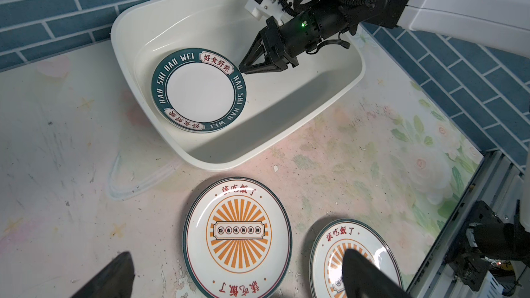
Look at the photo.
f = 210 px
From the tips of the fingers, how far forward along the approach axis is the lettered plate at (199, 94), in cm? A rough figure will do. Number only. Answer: 34
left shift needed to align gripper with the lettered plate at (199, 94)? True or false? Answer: True.
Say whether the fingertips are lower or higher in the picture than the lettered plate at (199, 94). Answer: Lower.
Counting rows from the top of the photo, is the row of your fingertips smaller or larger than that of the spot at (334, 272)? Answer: Smaller.
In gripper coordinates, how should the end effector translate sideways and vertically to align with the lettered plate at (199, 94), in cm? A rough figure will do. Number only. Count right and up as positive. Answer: [-8, -4]
